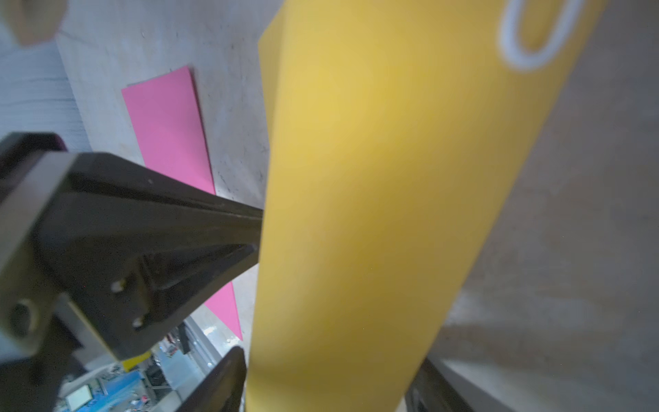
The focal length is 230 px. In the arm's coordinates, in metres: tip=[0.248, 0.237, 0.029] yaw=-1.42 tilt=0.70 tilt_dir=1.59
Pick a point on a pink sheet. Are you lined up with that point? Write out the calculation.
Pink sheet: pixel (161, 100)
Going straight down, the gripper lands at: (352, 323)
Offset right in the picture ≈ -0.175 m
Offset up in the picture ≈ 0.094 m
Picture right, in the arm's axes = (cos(yaw), sin(yaw)) = (cos(-1.42), sin(-1.42)) = (0.150, -0.989)
Picture up, in the arm's axes = (-sin(yaw), cos(yaw)) = (0.989, 0.150)
Move = offset right * picture right + offset up * picture up = -0.175 * (0.150, -0.989) + 0.094 * (0.989, 0.150) = (0.067, 0.187) m
New position = tip + move = (0.248, 0.237) + (0.067, 0.187) = (0.315, 0.424) m
Length of the move = sqrt(0.067^2 + 0.187^2) = 0.199 m
Lined up (within 0.02 m)? 0.199 >= 0.02, so no
